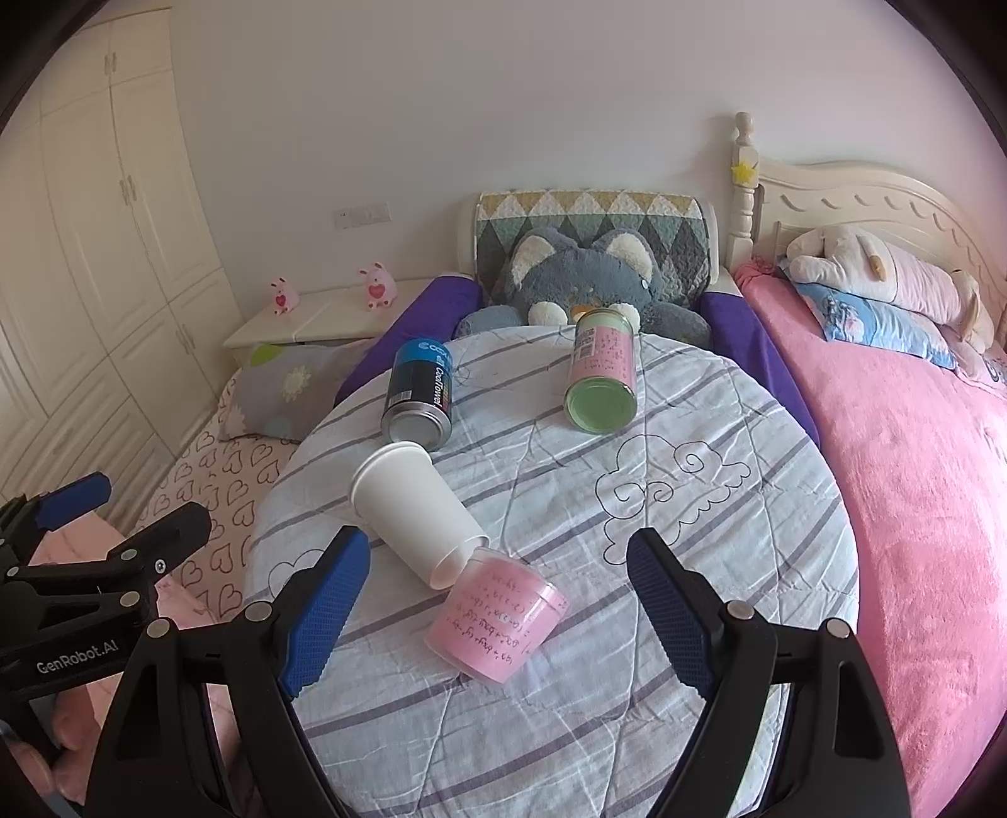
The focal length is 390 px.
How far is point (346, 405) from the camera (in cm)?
45.2
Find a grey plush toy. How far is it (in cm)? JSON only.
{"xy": [551, 279], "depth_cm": 91.8}
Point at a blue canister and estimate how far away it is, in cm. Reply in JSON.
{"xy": [417, 404], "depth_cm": 33.6}
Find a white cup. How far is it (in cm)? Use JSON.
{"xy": [396, 489], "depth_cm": 26.3}
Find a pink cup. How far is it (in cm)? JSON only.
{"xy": [501, 609], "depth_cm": 19.8}
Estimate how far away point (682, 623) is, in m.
0.07
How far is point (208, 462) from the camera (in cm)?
108.8
